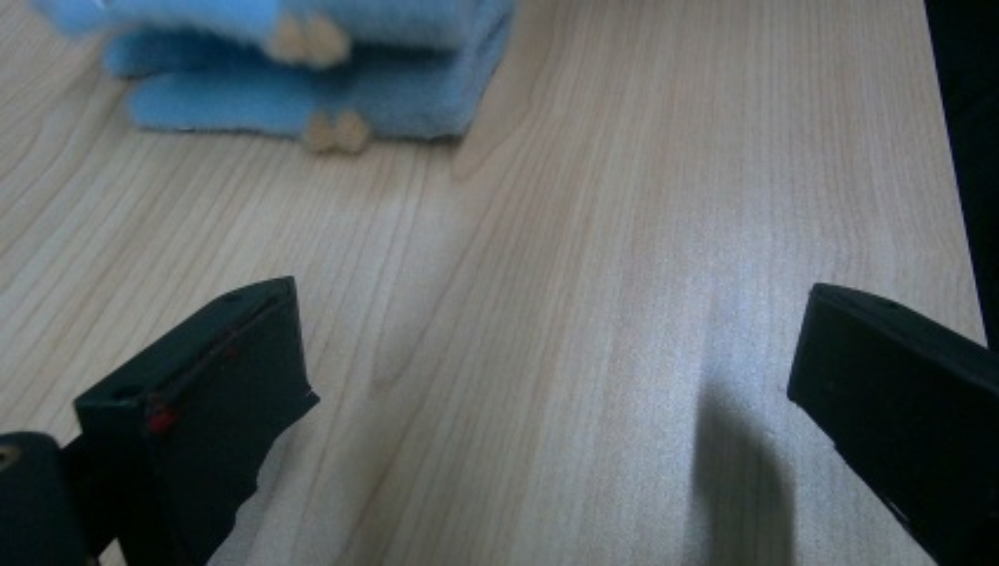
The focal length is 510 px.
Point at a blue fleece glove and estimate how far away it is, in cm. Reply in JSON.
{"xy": [404, 93], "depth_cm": 13.5}
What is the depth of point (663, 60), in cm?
16.0
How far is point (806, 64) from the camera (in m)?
0.157
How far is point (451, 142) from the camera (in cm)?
14.5
